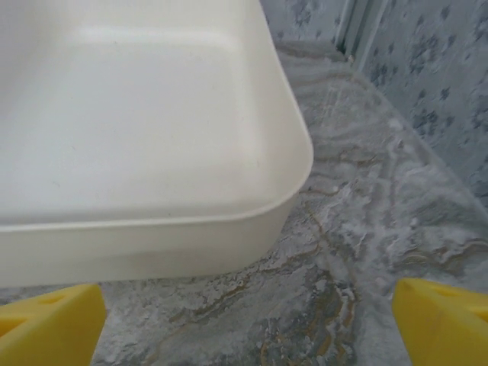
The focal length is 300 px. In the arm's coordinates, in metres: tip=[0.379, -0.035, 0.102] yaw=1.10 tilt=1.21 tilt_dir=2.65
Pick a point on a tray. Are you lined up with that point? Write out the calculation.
Tray: pixel (156, 152)
Spot straight below the gripper: (239, 365)
Offset right in the picture ≈ -0.072 m
Offset up in the picture ≈ 0.157 m
Picture right, in the arm's axes = (cos(yaw), sin(yaw)) = (cos(1.10), sin(1.10)) = (0.454, 0.891)
Picture up, in the arm's axes = (-sin(yaw), cos(yaw)) = (-0.891, 0.454)
Move = offset right × picture right + offset up × picture up = -0.072 × (0.454, 0.891) + 0.157 × (-0.891, 0.454) = (-0.173, 0.007) m
Goal = tip + move = (0.379, -0.035) + (-0.173, 0.007) = (0.206, -0.028) m
Distance to move = √((-0.173)² + 0.007²) = 0.173 m
Lined up (within 0.02 m)? 0.173 ≥ 0.02, so no
